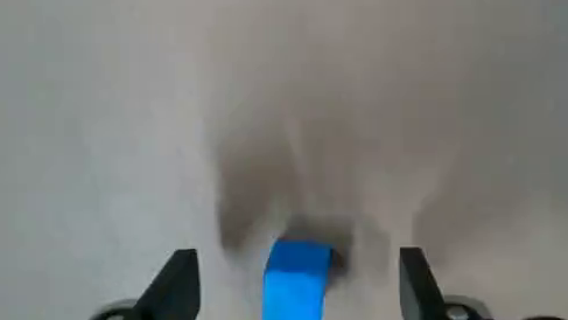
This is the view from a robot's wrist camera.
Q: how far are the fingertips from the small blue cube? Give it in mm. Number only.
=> 20
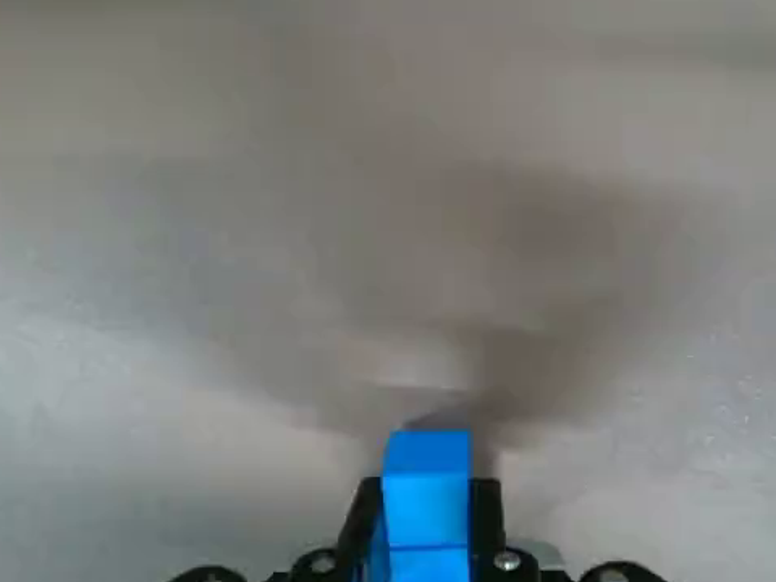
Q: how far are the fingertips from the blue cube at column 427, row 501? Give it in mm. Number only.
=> 20
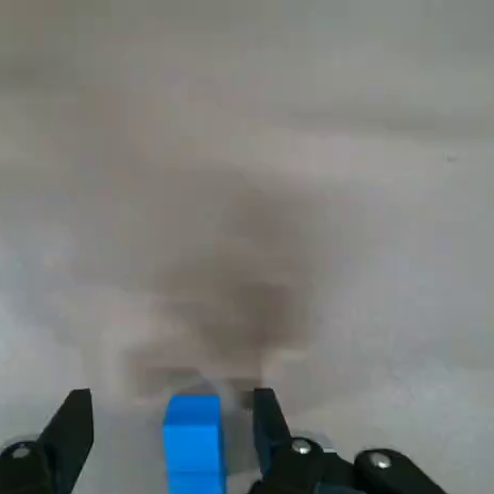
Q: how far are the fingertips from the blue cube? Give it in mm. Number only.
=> 21
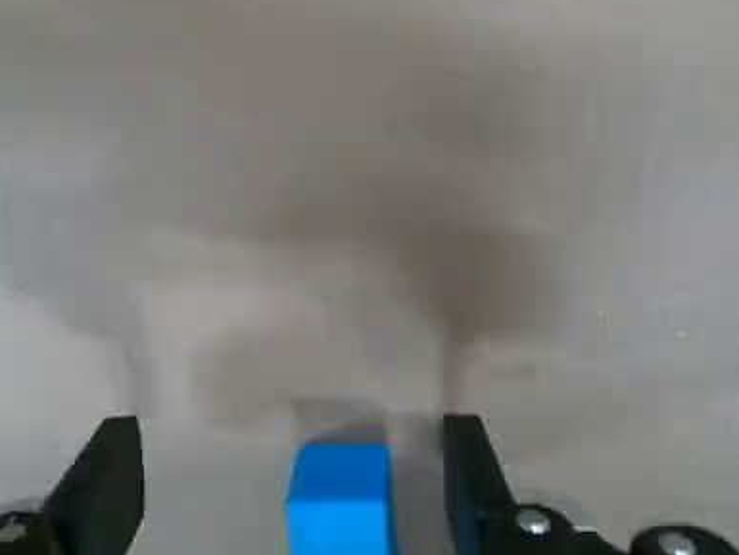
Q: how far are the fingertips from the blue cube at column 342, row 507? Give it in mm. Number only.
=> 20
